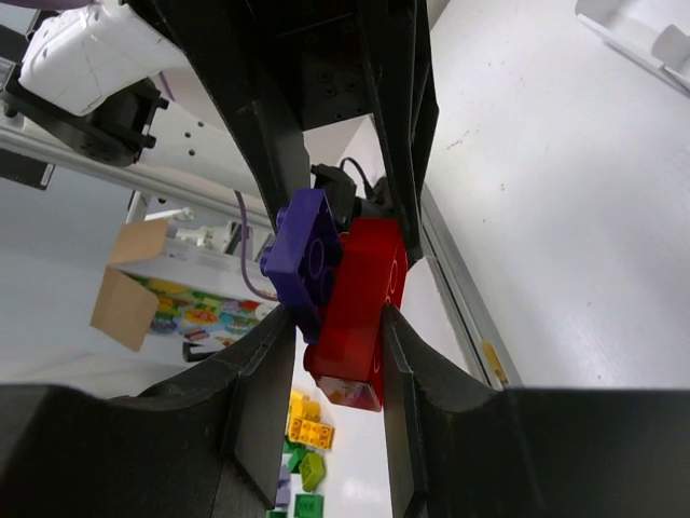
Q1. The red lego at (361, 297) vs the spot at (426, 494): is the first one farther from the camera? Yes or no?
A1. Yes

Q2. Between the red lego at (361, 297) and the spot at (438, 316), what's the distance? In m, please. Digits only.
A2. 0.348

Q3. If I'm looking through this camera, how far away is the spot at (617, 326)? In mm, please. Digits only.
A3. 307

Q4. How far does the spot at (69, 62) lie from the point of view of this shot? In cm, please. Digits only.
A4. 31.6

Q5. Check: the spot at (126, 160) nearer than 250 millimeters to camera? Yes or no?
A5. No

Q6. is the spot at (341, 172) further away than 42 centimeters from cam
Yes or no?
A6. Yes

